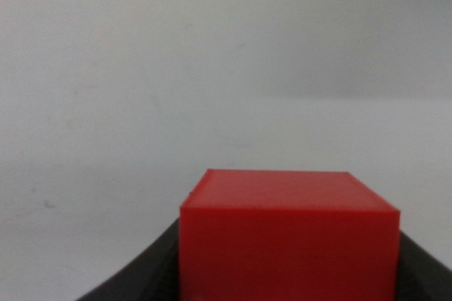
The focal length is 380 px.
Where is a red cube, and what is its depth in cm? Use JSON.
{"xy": [289, 234], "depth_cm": 8.4}
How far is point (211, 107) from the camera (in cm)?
21.2
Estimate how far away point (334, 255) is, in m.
0.09
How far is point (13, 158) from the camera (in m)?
0.21
